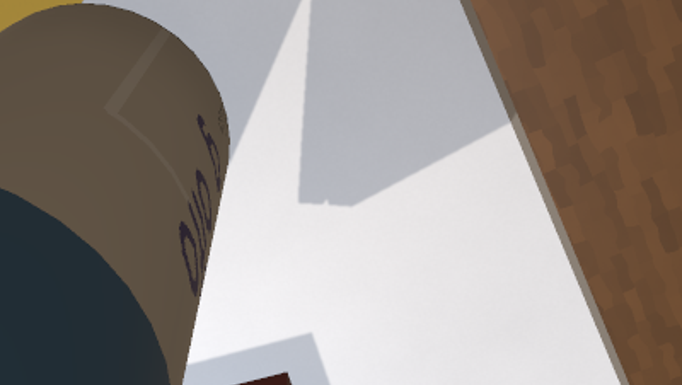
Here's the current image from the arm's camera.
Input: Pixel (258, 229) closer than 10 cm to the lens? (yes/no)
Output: no
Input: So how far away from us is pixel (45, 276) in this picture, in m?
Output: Pixel (45, 276) sits about 0.068 m away.
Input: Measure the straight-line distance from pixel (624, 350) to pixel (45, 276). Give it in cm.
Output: roughly 98.5 cm
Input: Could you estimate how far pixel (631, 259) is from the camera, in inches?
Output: 36.7 in, roughly.
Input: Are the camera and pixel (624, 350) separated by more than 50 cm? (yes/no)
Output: yes
